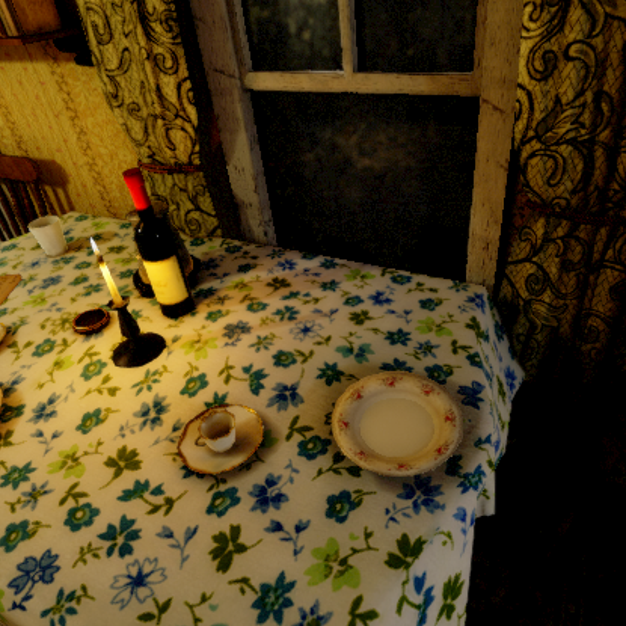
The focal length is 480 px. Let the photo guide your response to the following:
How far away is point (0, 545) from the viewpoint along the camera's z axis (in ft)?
3.40

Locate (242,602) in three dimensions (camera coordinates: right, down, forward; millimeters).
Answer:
(-121, 507, 885)

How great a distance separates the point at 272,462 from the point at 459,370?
53 cm

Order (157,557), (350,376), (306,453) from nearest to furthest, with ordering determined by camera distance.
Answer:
(157,557)
(306,453)
(350,376)

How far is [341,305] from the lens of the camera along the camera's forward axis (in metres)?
1.53

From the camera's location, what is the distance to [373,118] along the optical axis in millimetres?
1587

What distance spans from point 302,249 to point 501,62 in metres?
1.09

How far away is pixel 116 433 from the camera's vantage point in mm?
1229

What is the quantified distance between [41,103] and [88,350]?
4.66 ft

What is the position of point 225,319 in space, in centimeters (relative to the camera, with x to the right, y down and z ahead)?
(-27, 2, 155)

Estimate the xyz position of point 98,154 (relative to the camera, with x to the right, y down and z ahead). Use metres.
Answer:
(-0.98, -0.74, 2.26)

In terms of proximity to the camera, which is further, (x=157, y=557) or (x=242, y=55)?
(x=242, y=55)

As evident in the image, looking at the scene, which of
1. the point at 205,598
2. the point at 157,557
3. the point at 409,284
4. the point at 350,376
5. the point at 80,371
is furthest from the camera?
the point at 409,284

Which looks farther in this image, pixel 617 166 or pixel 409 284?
pixel 409 284

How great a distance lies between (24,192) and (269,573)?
2335 millimetres

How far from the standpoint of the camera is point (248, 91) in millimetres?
1747

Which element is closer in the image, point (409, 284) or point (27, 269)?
point (409, 284)

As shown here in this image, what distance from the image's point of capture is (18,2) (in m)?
1.66

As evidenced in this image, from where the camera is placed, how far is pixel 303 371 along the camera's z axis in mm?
1317

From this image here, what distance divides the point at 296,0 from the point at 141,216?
0.84 metres

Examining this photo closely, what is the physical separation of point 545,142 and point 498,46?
0.98 ft

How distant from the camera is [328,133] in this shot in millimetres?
1702

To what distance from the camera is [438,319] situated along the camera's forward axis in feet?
4.66
